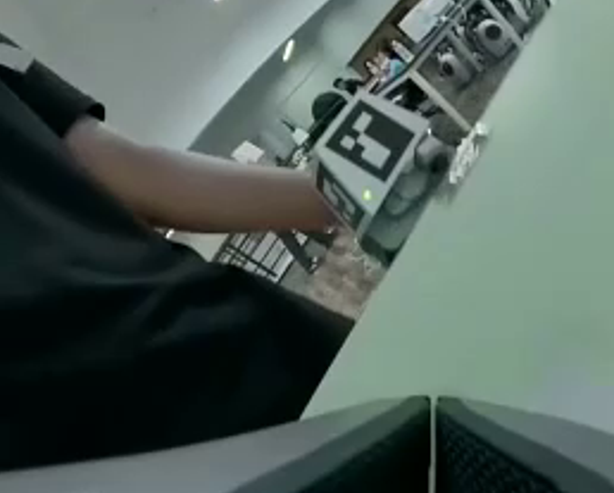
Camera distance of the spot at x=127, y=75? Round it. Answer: 411 centimetres
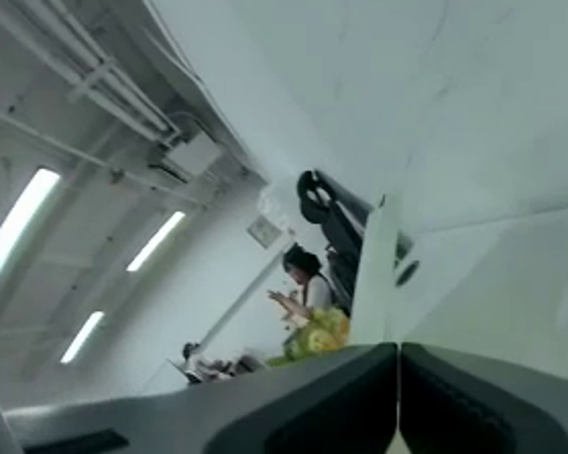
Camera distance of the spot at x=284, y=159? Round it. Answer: 165 centimetres
